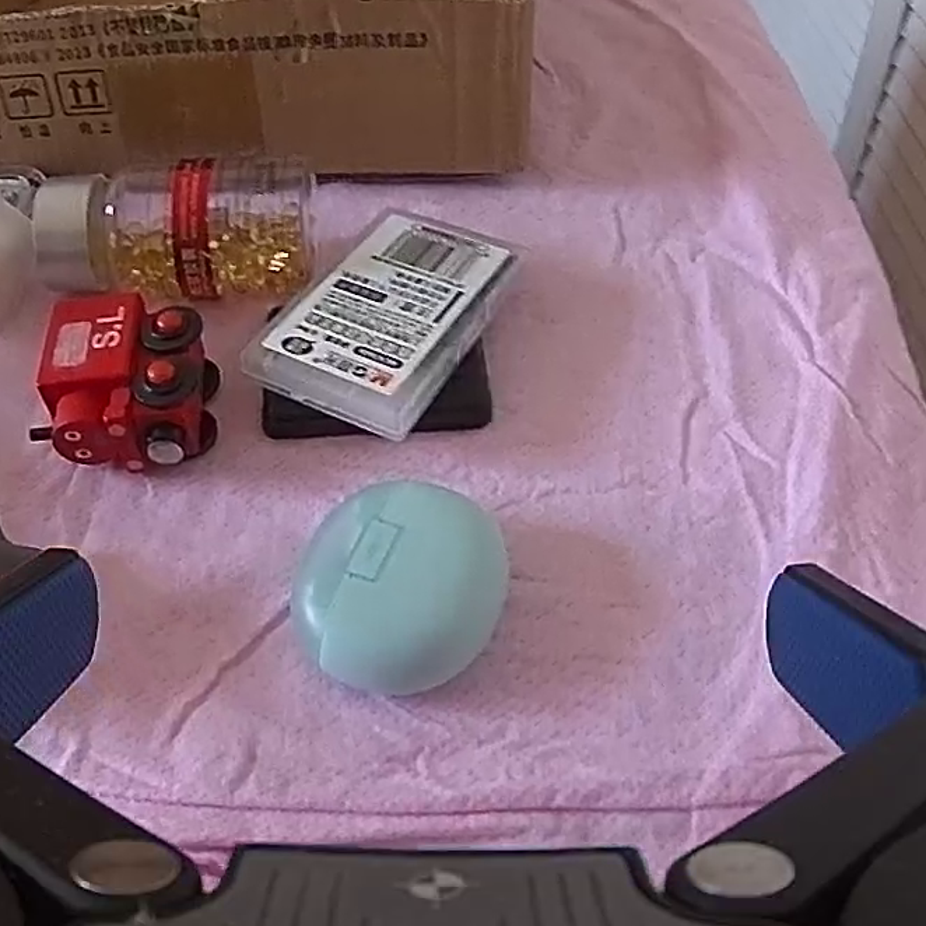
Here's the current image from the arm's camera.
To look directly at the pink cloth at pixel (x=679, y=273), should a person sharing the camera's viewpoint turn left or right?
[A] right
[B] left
[A]

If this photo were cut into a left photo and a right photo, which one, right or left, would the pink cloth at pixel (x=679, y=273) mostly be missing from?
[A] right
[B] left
[B]

